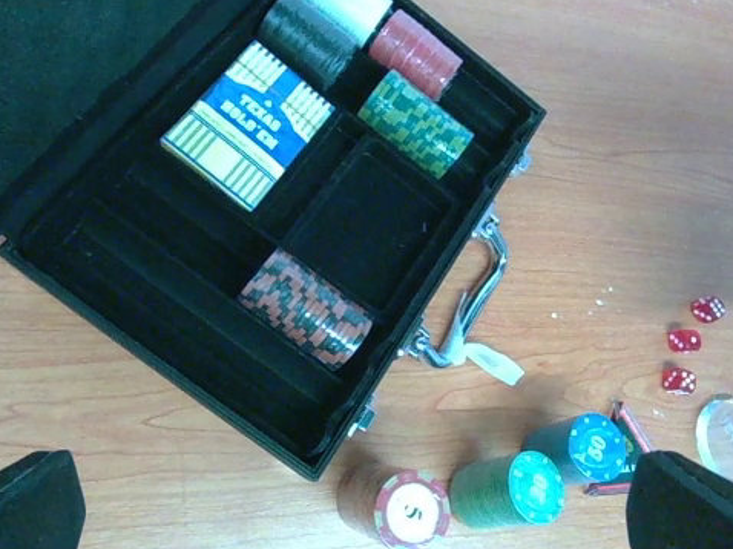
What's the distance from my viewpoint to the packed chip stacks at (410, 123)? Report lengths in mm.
Around 375 millimeters

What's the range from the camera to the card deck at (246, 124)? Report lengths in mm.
Around 353 millimeters

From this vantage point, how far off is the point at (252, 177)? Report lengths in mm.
Around 350 millimeters

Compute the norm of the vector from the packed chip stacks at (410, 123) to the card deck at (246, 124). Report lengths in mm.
Around 101 millimeters

